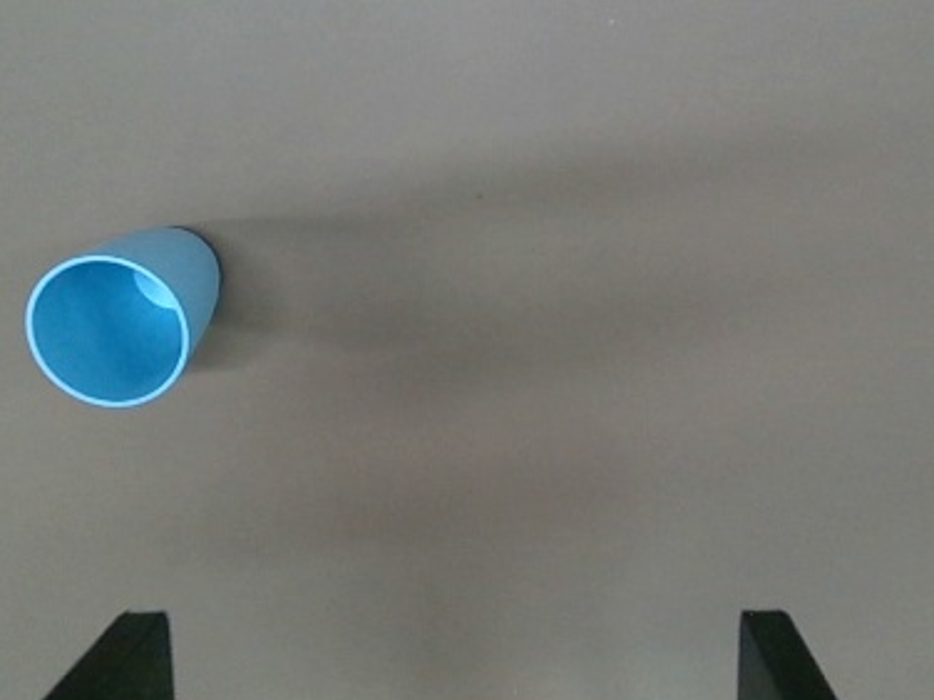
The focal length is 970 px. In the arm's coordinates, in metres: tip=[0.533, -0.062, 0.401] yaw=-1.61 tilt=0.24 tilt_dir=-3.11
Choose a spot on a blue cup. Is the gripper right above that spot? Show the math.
Blue cup: at (117, 318)
Going straight down, the gripper lands at: (486, 150)
Error right in the picture ≈ -0.208 m
Error up in the picture ≈ -0.081 m
Picture right, in the arm's axes = (cos(yaw), sin(yaw)) = (cos(-1.61), sin(-1.61)) = (-0.039, -0.999)
Picture up, in the arm's axes = (-sin(yaw), cos(yaw)) = (0.999, -0.039)
Move = error right × picture right + error up × picture up = -0.208 × (-0.039, -0.999) + (-0.081) × (0.999, -0.039) = (-0.073, 0.211) m
Target = tip + move = (0.533, -0.062) + (-0.073, 0.211) = (0.460, 0.149) m
Length of the move = √((-0.073)² + 0.211²) = 0.223 m
Lined up (within 0.02 m)? 0.223 ≥ 0.02, so no
